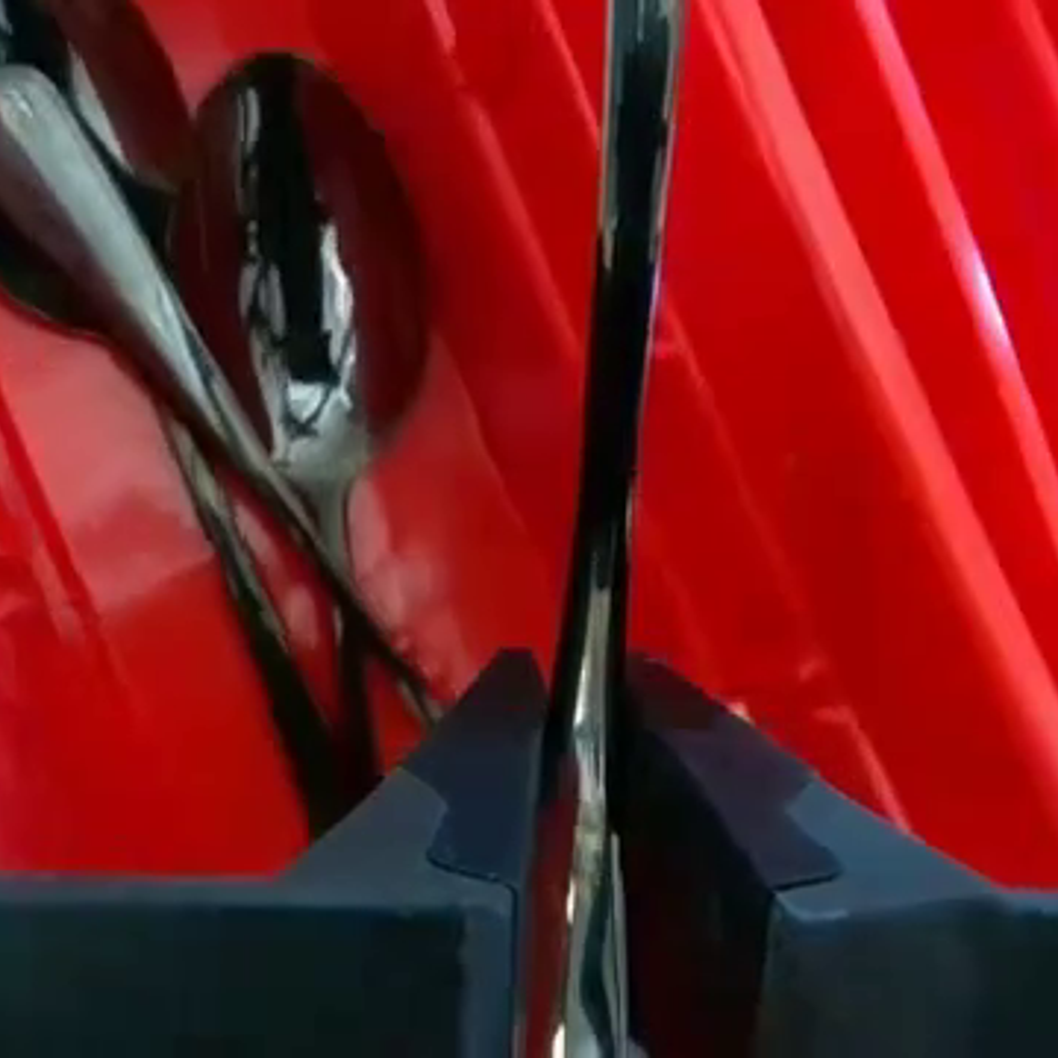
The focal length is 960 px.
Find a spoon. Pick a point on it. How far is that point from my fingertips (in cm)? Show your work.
Where the fingertips would meet: at (553, 704), depth ≈ 11.0 cm
Spoon: at (295, 224), depth ≈ 14.5 cm
Forward = object depth − fingertip depth = 14.5 − 11.0 = 3.5 cm
Right of the fingertips ≈ -3.6 cm
Down from the fingertips ≈ -6.7 cm
Total distance = √(forward² + right² + down²) = √(3.5² + (-3.6)² + (-6.7)²) = 8.4 cm
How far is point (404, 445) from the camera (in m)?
0.17
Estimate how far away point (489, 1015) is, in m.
0.04
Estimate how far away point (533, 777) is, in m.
0.08
